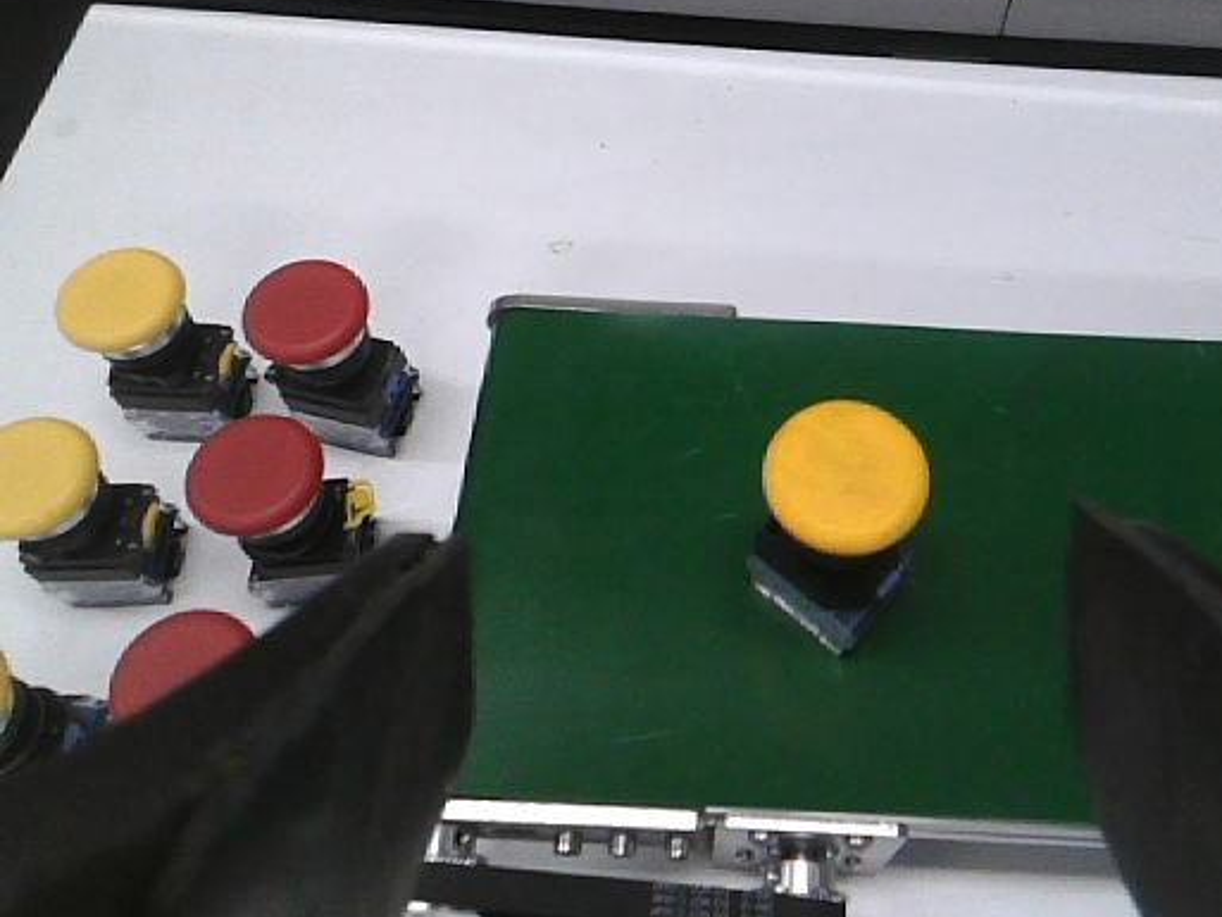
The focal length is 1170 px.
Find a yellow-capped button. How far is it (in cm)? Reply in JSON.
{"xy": [51, 460], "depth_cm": 33.2}
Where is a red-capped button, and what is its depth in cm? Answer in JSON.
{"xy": [303, 313], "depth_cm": 36.0}
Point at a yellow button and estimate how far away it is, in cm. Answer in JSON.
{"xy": [844, 468], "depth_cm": 27.5}
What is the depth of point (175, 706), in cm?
7.6
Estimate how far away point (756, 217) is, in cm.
47.8
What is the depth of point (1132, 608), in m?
0.102
